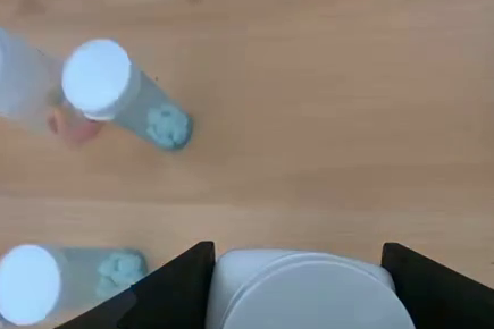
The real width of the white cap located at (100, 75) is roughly 2.6 cm.
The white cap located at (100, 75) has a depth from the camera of 12.7 cm.
